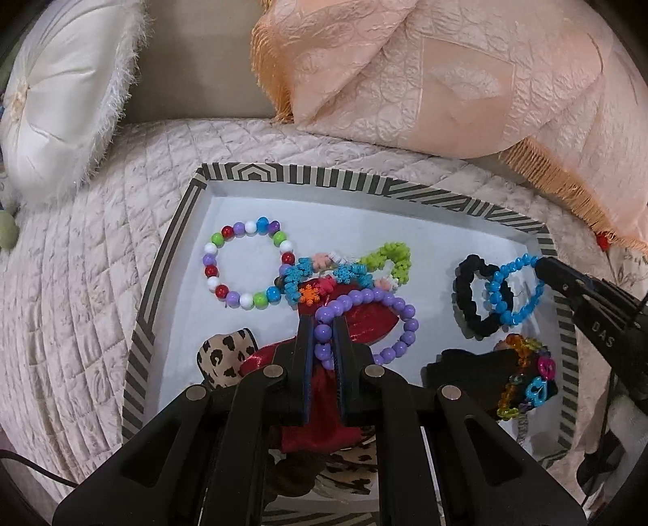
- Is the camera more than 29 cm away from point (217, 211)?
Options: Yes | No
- No
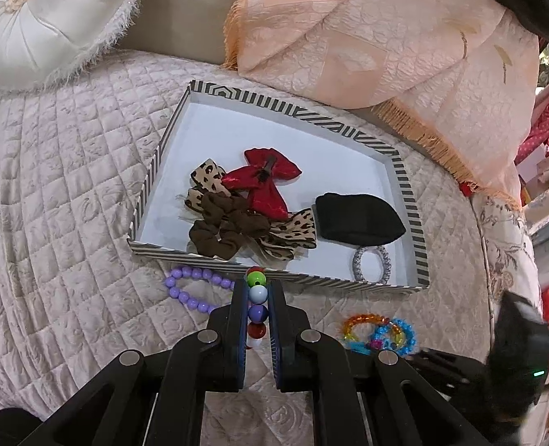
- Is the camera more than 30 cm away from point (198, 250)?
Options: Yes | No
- No
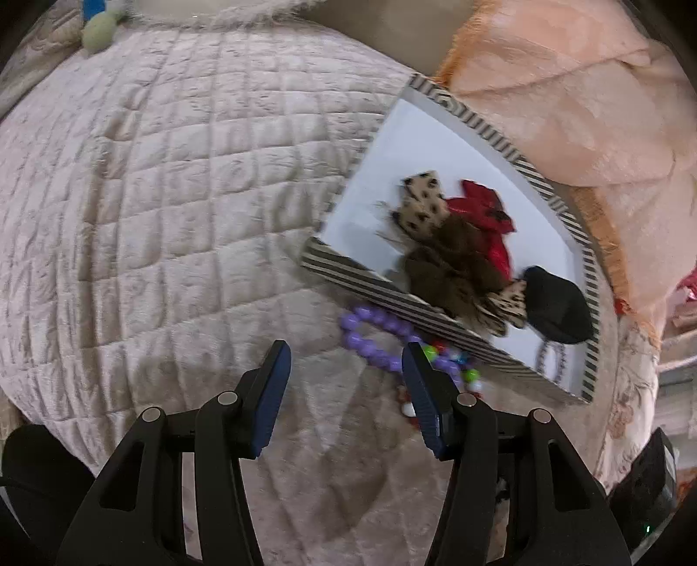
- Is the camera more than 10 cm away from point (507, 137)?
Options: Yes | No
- Yes
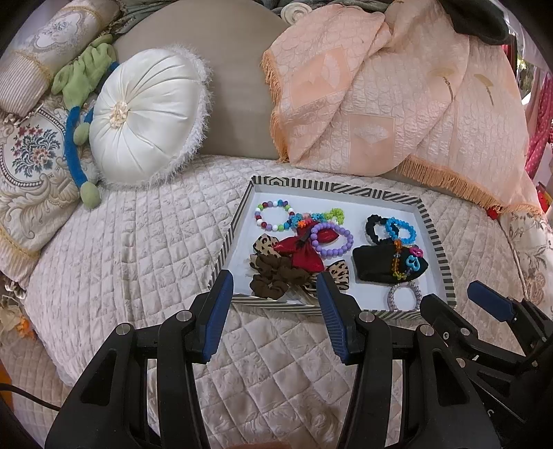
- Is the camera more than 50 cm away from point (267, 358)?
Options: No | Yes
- No
